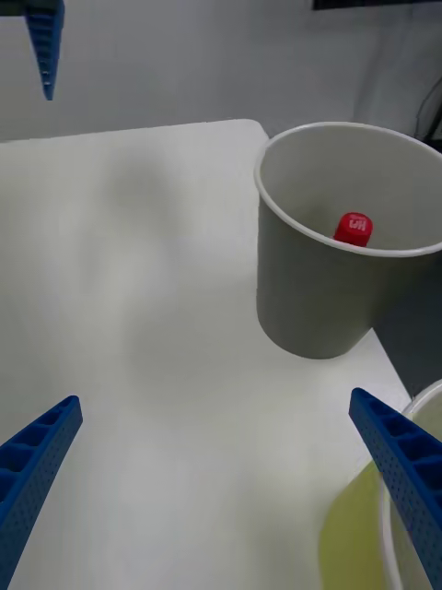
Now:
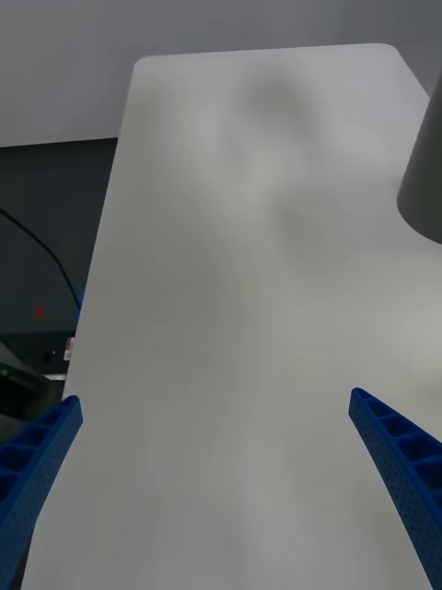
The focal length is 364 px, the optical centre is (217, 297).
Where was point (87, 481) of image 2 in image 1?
out of view
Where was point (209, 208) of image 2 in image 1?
[57, 337]
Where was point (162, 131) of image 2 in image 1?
[13, 238]
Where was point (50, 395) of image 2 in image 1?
out of view
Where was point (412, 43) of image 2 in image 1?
[295, 95]
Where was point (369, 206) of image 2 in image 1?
[229, 315]
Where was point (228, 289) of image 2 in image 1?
[71, 446]
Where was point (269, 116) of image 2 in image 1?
[131, 210]
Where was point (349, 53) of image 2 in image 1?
[216, 130]
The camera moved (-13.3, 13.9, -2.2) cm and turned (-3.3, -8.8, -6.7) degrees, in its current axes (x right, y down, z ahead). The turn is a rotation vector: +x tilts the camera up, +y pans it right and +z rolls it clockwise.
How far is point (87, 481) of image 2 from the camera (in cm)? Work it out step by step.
Match in image 1: out of view, so can't triangulate
Depth by eye ≈ 33.9 cm
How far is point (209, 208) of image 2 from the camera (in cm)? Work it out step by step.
Match in image 1: (57, 337)
Lens distortion: small
Corrected for the turn = (57, 337) rotated by (3.3, 8.8, 6.7) degrees = (118, 300)
Parallax in y = 300 - 208 = 92 px
Pixels from centre = 300 - 297 = 3 px
Depth = (focal length · move down - pixels from centre · move ahead) / parallax = (364 · 13.9 - 3 · (-2.2)) / 92 = (5059.6 - (-6.6)) / 92 = 5066.2 / 92 = 55.1 cm
